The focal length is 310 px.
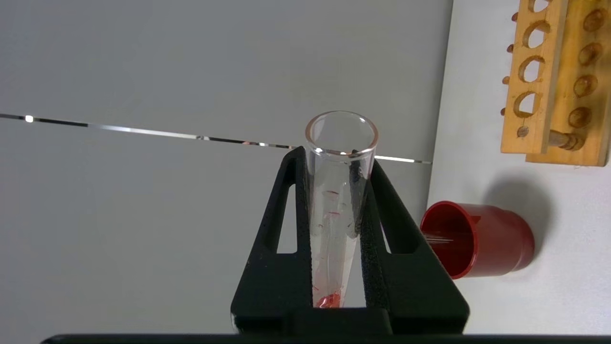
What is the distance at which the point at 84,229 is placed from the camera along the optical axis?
0.35 m

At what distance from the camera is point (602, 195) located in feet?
0.91

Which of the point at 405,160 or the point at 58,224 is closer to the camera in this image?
the point at 58,224

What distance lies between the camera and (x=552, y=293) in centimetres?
30.9

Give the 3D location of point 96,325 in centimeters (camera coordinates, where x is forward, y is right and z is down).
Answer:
(37.0, -25.1, 18.9)

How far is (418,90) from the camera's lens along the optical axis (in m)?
0.47

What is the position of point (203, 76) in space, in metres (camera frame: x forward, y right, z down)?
(0.374, -0.121, -0.113)

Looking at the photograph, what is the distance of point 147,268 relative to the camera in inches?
14.96

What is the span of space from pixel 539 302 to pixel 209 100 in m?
0.43

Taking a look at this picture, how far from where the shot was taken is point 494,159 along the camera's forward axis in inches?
15.04

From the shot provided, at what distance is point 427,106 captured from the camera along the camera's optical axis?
1.580ft

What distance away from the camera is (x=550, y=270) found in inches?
12.27

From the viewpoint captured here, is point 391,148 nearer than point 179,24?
No

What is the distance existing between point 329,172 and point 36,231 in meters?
0.40

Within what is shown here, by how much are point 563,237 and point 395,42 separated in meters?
0.32

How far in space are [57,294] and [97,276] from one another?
44 mm

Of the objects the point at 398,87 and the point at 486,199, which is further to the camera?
the point at 398,87
